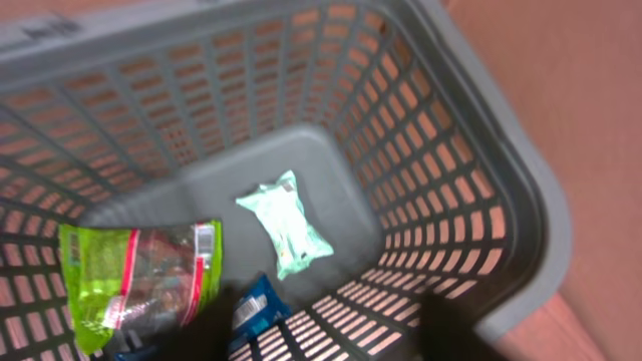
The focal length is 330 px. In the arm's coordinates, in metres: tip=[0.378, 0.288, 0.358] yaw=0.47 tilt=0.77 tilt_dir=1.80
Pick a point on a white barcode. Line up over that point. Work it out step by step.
White barcode: at (253, 305)
Going straight down, the gripper lands at: (261, 279)
Error right in the picture ≈ -0.009 m
Error up in the picture ≈ -0.028 m
Picture right, in the arm's axes = (cos(yaw), sin(yaw)) = (cos(0.47), sin(0.47)) = (0.892, 0.453)
Picture up, in the arm's axes = (-sin(yaw), cos(yaw)) = (-0.453, 0.892)
Move = error right × picture right + error up × picture up = -0.009 × (0.892, 0.453) + (-0.028) × (-0.453, 0.892) = (0.005, -0.029) m
New position = tip + move = (0.378, 0.288) + (0.005, -0.029) = (0.383, 0.259) m
Length of the move = √(0.005² + (-0.029)²) = 0.029 m
Lined up before the move (within 0.02 m)? 0.029 ≥ 0.02, so no
